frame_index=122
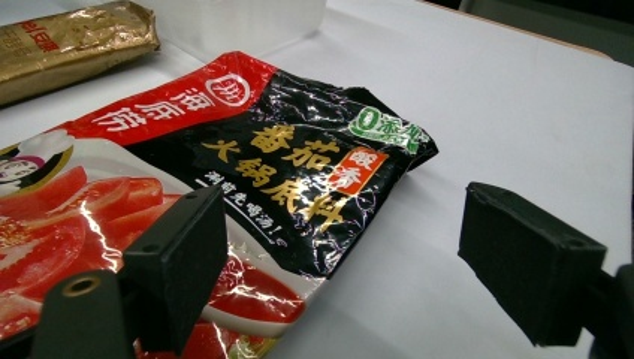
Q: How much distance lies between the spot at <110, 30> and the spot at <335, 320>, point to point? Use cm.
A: 25.2 centimetres
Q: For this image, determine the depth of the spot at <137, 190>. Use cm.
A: 11.9 centimetres
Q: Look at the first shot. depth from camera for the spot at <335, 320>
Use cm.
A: 13.3 centimetres
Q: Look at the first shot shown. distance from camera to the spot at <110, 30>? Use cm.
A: 23.5 centimetres
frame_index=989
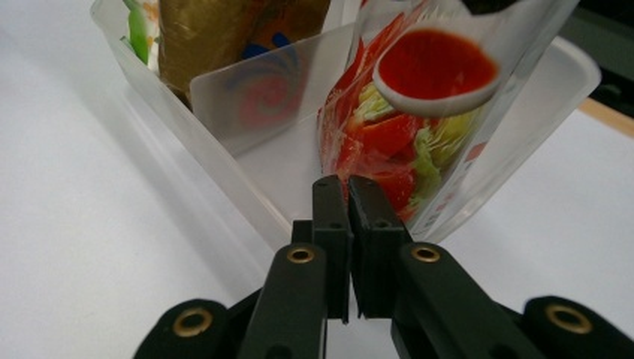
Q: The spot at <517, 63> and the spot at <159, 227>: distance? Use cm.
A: 16.3 centimetres
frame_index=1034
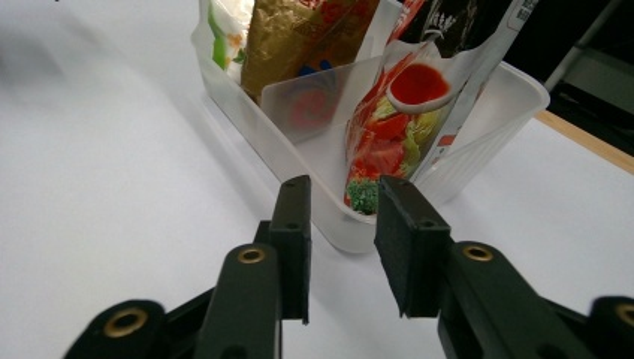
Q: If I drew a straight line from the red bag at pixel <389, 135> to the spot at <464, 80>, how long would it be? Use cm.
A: 4.2 centimetres
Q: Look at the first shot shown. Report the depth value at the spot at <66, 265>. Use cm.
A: 9.5 centimetres
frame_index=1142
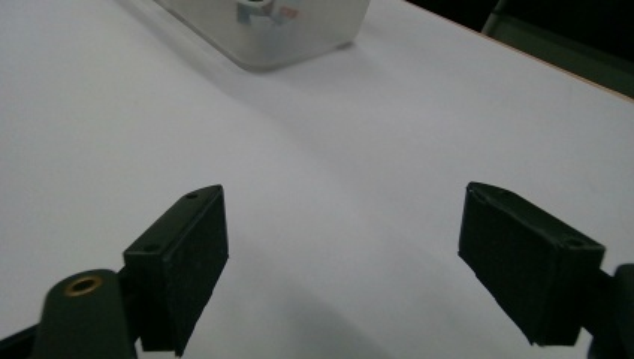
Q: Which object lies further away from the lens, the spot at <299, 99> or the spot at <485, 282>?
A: the spot at <299, 99>
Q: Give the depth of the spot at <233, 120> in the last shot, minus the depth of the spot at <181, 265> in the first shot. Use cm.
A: 13.8 centimetres
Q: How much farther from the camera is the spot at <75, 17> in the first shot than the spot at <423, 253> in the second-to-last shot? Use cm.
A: 15.5 centimetres
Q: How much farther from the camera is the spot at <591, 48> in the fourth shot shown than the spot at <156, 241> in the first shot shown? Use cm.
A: 129.5 centimetres
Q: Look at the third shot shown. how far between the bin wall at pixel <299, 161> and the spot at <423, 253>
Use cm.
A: 11.8 centimetres
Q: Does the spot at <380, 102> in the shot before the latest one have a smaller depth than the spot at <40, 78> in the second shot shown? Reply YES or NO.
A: YES
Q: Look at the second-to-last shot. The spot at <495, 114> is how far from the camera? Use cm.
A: 22.3 centimetres
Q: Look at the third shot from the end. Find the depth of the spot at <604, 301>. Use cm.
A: 17.5 centimetres
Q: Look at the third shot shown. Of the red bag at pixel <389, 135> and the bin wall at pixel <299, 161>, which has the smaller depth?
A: the red bag
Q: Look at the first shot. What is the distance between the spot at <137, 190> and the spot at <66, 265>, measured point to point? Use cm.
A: 3.3 centimetres
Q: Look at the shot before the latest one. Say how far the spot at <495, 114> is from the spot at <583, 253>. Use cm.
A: 12.4 centimetres
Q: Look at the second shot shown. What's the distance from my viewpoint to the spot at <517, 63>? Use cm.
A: 7.5 centimetres
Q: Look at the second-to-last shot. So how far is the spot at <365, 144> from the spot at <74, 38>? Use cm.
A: 33.2 centimetres
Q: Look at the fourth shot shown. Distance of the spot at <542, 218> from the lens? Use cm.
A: 7.5 centimetres
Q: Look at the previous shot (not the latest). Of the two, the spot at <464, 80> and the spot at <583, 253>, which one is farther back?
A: the spot at <583, 253>
